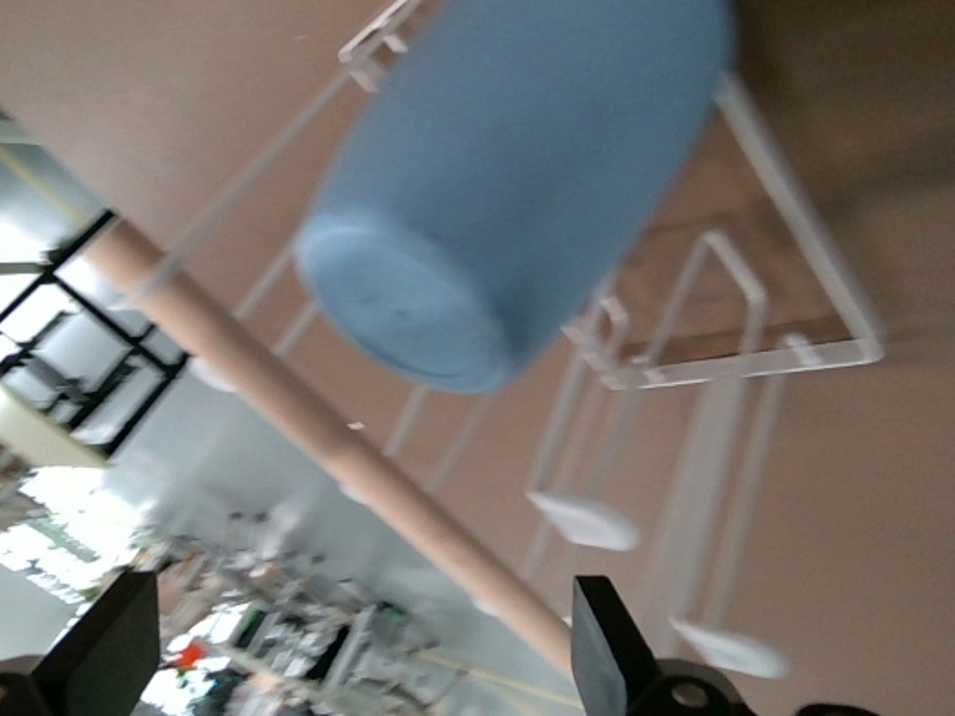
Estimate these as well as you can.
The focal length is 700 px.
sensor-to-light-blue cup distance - 15.6cm
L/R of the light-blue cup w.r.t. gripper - right
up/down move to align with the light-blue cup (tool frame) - up 10.3cm
